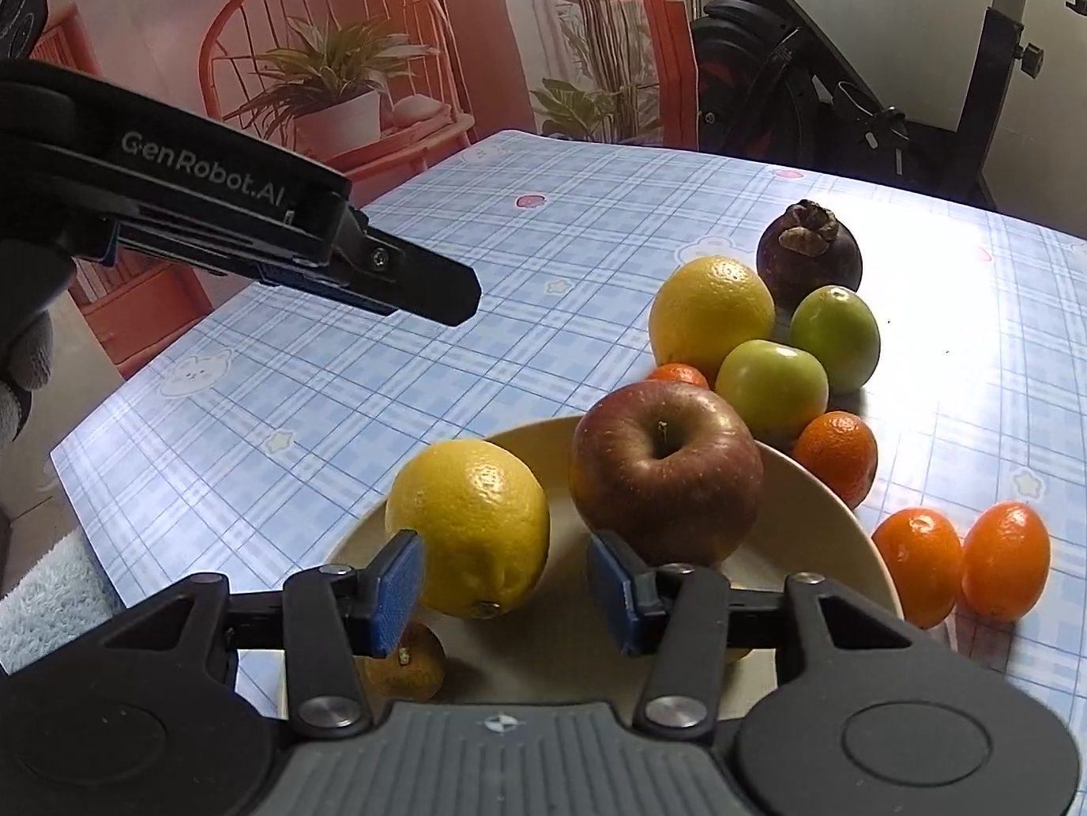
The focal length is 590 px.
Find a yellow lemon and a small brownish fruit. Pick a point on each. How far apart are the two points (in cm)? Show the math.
Yellow lemon: pixel (475, 524), depth ≈ 17.3 cm
Small brownish fruit: pixel (411, 663), depth ≈ 16.6 cm
Offset across the image ≈ 4.7 cm
Depth offset = 17.3 - 16.6 = 0.7 cm
Total distance = sqrt(offset across the image^2 + depth offset^2) = sqrt(4.7^2 + 0.7^2) = 4.8 cm
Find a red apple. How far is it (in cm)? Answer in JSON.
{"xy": [664, 469], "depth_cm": 16.6}
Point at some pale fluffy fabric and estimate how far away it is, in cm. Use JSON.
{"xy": [32, 635], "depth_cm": 22.4}
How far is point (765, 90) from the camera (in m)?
0.978
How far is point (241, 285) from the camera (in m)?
0.899
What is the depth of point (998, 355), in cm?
23.0
